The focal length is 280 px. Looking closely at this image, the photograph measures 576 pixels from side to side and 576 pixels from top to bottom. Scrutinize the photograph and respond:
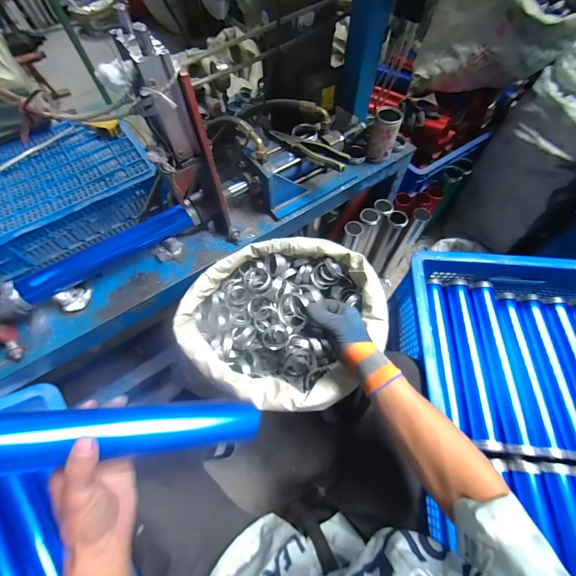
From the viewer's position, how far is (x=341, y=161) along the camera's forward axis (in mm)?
602

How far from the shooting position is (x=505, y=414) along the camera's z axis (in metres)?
0.536

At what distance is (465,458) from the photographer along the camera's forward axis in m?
0.330

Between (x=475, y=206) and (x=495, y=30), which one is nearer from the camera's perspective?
(x=495, y=30)

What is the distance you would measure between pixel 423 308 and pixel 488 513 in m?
0.340

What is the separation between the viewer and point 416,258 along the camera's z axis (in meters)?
0.597

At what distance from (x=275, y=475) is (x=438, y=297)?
693 millimetres

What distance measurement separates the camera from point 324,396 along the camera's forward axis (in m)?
0.457

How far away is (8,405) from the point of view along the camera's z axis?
0.522m

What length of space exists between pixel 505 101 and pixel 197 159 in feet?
3.514

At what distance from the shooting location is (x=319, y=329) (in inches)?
18.23

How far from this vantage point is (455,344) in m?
0.601

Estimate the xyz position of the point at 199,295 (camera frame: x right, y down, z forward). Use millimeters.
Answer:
(-184, 16, 573)

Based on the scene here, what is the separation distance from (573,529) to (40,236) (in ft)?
4.650

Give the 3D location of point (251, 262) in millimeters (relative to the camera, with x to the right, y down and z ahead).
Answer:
(-86, -62, 660)

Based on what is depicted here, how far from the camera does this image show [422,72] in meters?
0.793

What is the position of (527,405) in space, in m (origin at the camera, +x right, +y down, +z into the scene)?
(0.507, 0.248, 0.584)

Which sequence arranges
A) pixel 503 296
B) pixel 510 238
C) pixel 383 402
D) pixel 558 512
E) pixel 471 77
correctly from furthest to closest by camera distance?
pixel 510 238 → pixel 471 77 → pixel 503 296 → pixel 558 512 → pixel 383 402

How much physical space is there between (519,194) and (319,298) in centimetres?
90.9

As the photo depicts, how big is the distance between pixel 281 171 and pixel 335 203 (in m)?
0.175

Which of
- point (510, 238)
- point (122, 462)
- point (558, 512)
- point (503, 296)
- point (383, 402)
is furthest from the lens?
point (510, 238)

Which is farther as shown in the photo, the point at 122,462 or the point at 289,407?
the point at 289,407

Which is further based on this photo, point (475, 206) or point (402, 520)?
point (475, 206)
